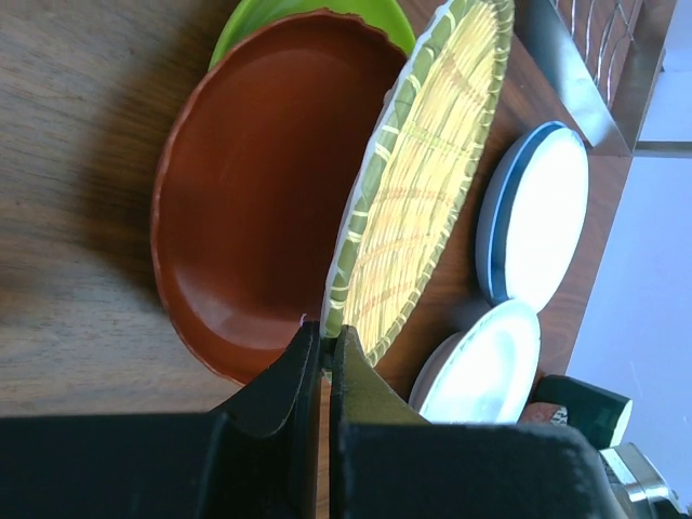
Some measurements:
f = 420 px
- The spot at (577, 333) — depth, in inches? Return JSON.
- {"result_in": 28.6}
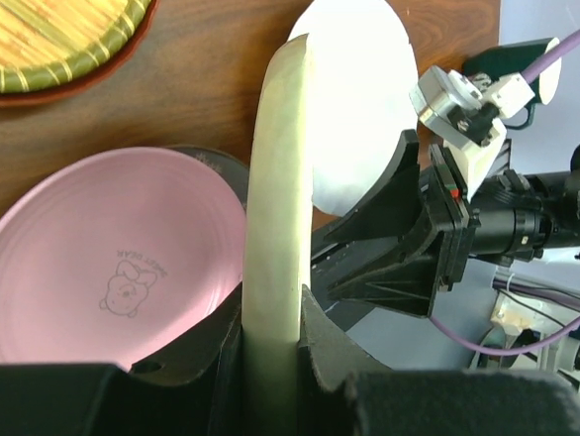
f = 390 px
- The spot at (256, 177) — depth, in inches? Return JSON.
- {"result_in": 3.9}
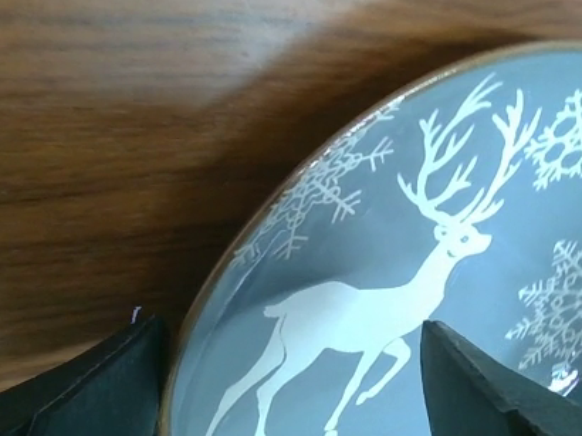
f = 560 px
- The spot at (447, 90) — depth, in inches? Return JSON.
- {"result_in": 5.6}
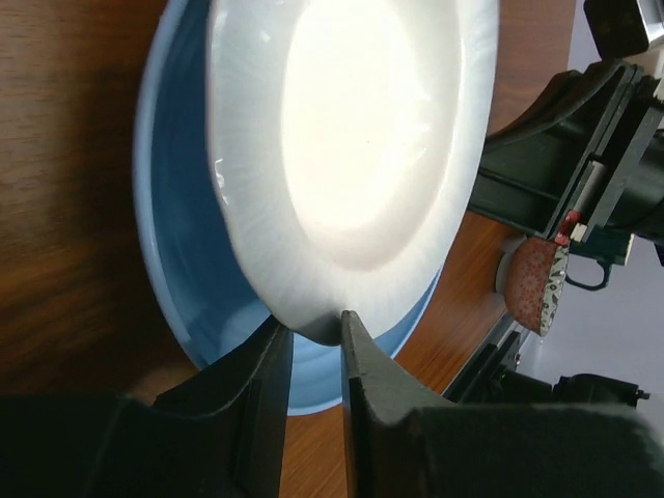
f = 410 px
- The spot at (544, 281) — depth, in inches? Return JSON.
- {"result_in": 15.4}
